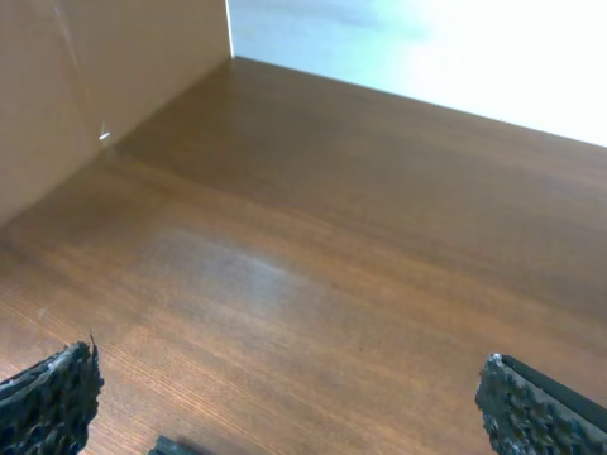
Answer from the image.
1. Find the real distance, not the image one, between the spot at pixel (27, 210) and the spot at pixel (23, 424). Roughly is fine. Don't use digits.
six hundred three millimetres
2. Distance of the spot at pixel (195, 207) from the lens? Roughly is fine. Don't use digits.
five hundred eighty-three millimetres
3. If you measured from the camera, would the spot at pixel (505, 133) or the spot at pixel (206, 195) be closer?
the spot at pixel (206, 195)
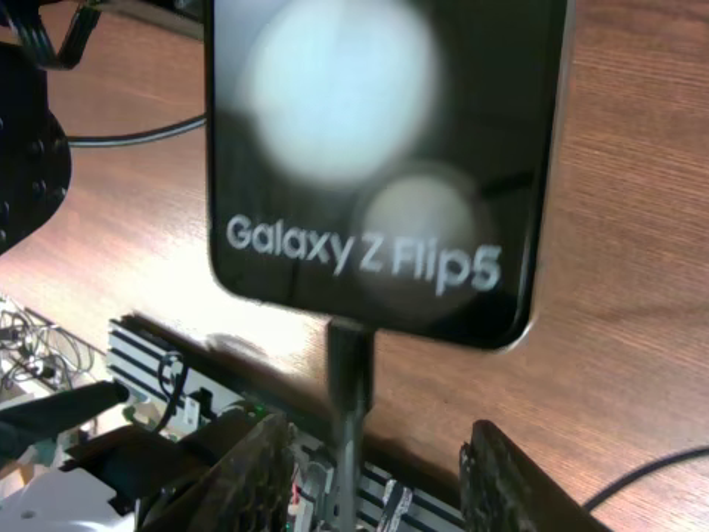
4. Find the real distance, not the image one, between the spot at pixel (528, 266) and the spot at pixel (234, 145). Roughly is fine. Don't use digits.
sixty-one millimetres
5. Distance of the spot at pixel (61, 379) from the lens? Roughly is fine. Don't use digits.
two thousand four hundred fifty-three millimetres
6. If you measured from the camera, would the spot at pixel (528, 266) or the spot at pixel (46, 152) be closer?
the spot at pixel (528, 266)
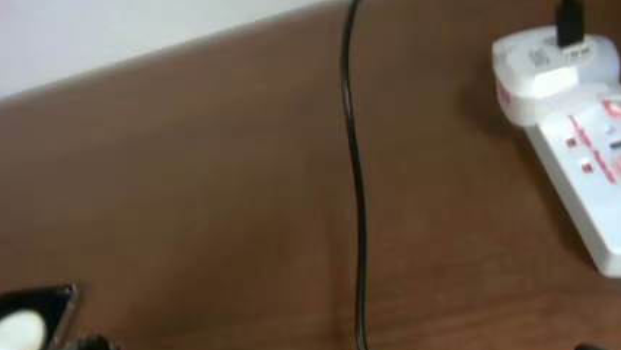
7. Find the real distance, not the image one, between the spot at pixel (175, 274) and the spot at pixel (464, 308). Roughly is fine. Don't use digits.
one hundred ninety-five millimetres
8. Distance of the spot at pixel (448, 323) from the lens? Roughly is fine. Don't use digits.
two hundred fifty millimetres
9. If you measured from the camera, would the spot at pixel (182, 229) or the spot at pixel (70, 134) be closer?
the spot at pixel (182, 229)
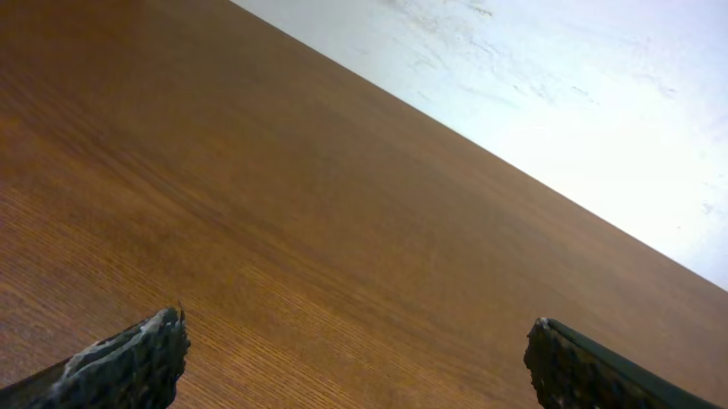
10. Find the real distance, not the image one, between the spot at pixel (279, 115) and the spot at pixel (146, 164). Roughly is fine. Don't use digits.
one hundred seventy-one millimetres
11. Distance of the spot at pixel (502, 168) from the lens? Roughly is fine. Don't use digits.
five hundred eighty-seven millimetres
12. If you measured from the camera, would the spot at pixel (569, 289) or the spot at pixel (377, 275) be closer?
the spot at pixel (377, 275)
